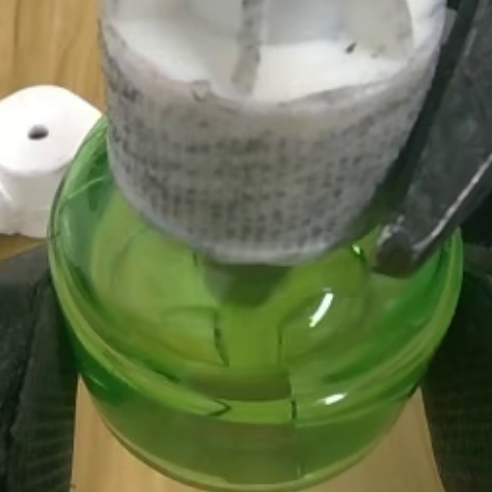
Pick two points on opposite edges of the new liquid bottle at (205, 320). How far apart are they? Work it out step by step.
True size ≈ 3.7 cm
Edge pixels: (51, 272), (418, 388)
Apparent size = √((418 - 51)² + (388 - 272)²) = 385 px
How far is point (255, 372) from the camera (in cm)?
6.7
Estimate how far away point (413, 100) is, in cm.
5.5
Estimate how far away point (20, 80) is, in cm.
41.5
